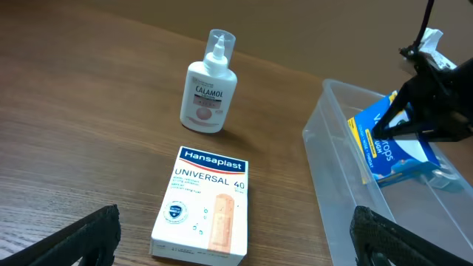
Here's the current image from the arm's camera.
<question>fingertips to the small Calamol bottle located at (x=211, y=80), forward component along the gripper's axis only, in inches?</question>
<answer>8.5</answer>
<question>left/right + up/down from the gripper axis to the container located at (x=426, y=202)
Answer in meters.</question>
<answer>right by 0.229, down by 0.129</answer>
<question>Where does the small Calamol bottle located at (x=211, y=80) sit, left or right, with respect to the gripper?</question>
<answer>left</answer>
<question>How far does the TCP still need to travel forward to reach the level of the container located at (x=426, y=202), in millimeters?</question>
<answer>150</answer>
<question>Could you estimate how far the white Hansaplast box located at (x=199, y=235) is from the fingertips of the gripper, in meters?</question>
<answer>0.124</answer>
